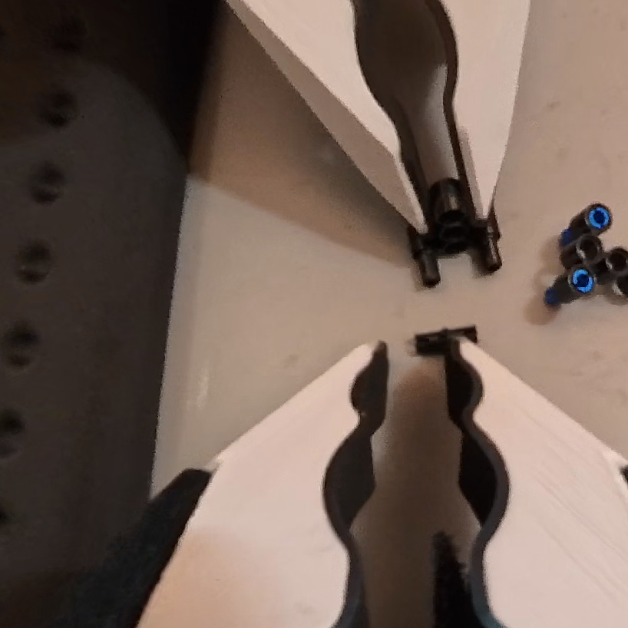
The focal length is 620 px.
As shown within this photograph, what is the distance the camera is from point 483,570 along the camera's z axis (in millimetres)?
71

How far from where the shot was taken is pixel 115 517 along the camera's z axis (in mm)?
154

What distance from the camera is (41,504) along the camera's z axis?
15.2 centimetres

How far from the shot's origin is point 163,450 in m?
0.169

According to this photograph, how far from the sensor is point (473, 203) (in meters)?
0.147

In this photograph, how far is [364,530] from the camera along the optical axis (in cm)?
14.7
